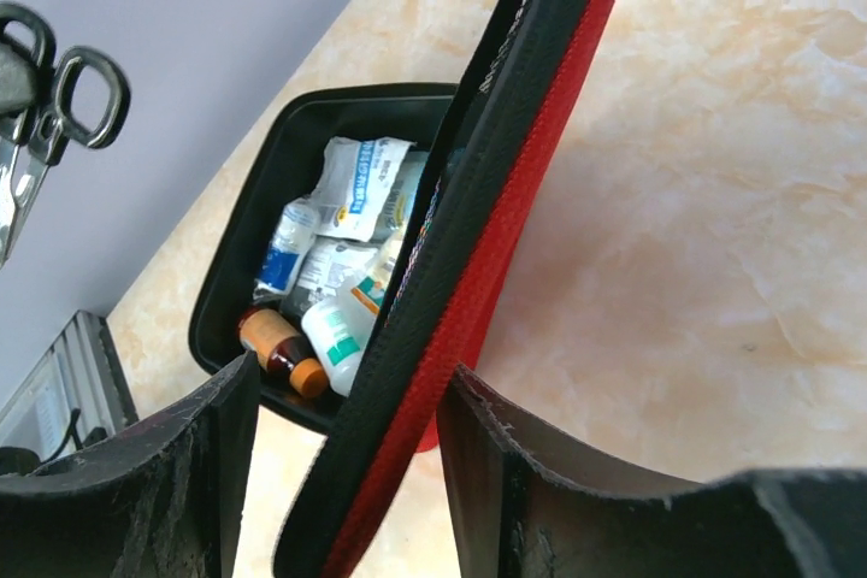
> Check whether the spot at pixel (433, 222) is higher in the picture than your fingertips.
Yes.
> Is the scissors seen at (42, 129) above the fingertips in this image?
Yes.
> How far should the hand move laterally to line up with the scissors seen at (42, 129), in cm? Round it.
Close to 12 cm to the left.
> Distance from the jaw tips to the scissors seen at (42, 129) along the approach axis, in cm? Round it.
9 cm.
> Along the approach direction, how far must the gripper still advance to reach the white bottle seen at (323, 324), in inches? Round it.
Around 6 in to go.
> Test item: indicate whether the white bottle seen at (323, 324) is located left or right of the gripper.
Left, as far as I can tell.
